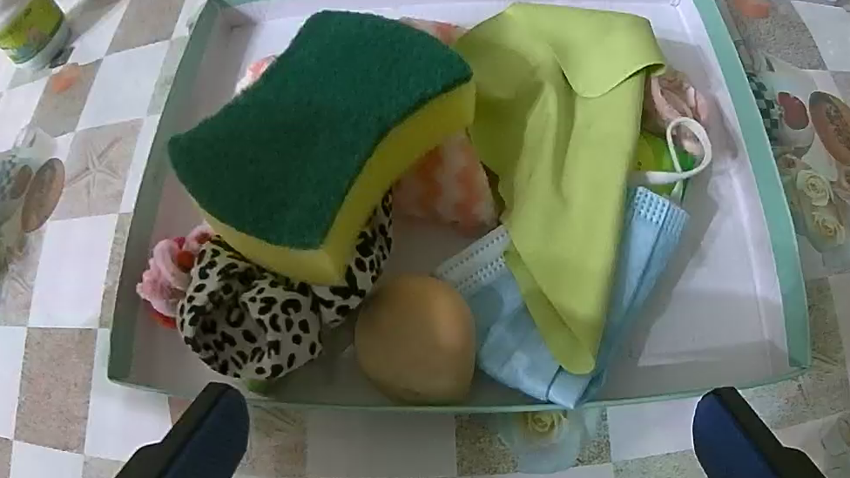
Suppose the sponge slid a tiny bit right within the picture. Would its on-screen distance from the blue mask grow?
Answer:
no
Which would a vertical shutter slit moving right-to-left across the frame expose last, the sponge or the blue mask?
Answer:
the sponge
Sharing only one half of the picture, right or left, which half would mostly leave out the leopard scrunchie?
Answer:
right
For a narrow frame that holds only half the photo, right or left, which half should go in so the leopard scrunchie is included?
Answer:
left
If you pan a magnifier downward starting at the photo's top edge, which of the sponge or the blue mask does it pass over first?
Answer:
the sponge
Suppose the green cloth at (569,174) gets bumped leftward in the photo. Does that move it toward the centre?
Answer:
yes
